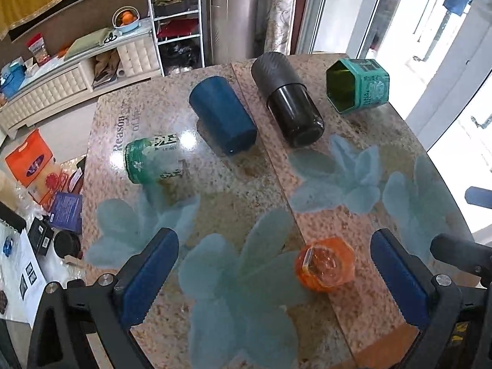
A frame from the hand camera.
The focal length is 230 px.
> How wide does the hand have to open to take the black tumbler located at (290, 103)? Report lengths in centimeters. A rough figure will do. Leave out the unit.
7
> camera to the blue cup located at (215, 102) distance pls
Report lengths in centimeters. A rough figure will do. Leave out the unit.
33
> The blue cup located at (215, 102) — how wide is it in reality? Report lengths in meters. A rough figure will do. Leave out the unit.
0.07
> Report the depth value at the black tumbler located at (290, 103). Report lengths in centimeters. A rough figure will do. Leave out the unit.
35
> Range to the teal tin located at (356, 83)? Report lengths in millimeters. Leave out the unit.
363
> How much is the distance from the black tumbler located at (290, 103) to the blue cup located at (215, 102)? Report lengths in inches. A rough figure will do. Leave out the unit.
5
